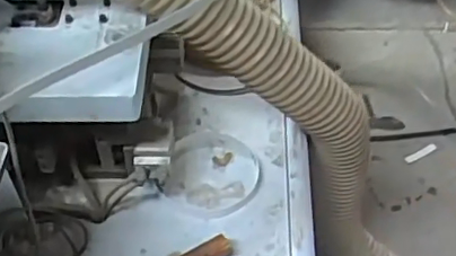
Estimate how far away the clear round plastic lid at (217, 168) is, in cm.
109.4
